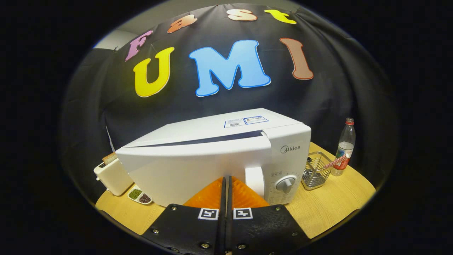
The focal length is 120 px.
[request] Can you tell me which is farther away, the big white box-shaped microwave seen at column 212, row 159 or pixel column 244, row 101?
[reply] It would be pixel column 244, row 101.
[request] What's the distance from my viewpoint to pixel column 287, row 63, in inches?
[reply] I'd estimate 15.8 in.
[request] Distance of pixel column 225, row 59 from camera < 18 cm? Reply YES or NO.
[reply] NO.
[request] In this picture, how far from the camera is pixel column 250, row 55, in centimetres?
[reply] Around 41.1 cm.
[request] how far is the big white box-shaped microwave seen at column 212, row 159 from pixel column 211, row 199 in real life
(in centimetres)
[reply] Around 5.8 cm, point to point.
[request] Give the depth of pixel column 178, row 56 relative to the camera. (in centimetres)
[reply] It's 43.0 cm away.
